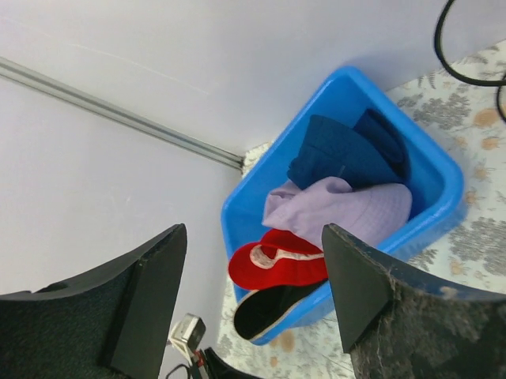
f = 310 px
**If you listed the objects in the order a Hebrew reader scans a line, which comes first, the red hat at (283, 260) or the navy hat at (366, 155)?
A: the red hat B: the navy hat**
B

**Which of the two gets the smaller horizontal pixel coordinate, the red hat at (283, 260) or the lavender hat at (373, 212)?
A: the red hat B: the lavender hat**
A

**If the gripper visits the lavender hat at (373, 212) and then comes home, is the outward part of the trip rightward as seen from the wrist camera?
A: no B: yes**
B

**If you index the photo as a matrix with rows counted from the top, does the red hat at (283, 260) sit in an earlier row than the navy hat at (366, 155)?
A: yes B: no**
B

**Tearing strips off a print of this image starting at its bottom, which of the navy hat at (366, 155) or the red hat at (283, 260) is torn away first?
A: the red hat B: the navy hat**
A

